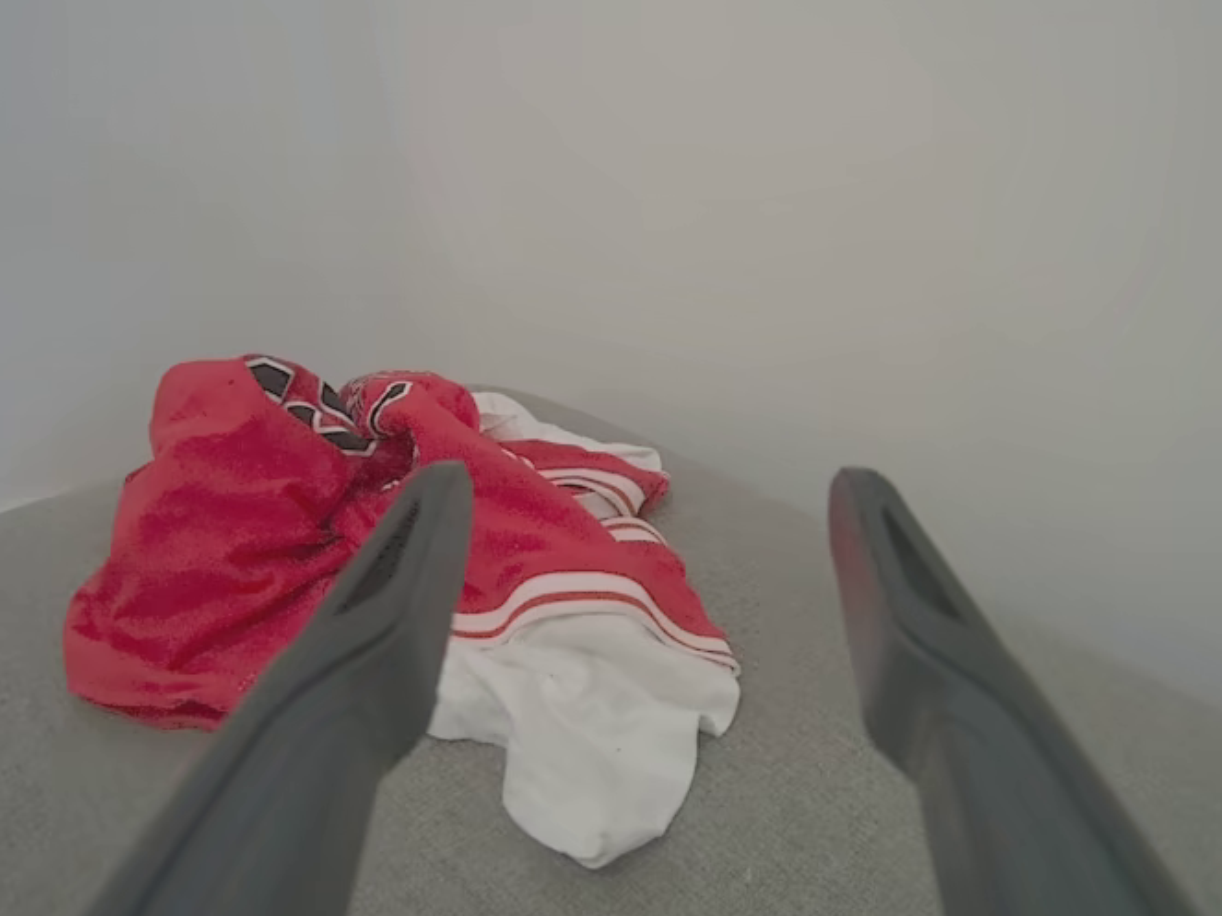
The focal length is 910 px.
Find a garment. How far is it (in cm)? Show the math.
Location: (275, 540)
Opposite edges: (122, 490), (740, 693)
Apparent size = √((740 − 122)² + (693 − 490)²) = 650 px
Physical size ≈ 24.7 cm
Distance = focal length × physical size / apparent size = 910 × 24.7 / 650 = 34.6 cm
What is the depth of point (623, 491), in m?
0.422
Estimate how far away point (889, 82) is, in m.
0.480
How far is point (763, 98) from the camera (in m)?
0.536
